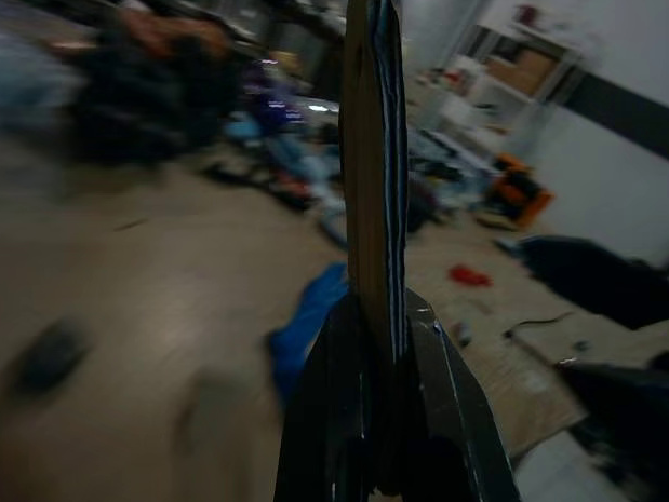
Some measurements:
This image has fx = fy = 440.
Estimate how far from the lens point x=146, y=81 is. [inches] 13.8in
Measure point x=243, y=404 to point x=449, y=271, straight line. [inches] 12.6in
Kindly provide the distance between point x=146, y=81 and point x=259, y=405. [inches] 10.6in
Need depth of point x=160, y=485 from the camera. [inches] 6.8in
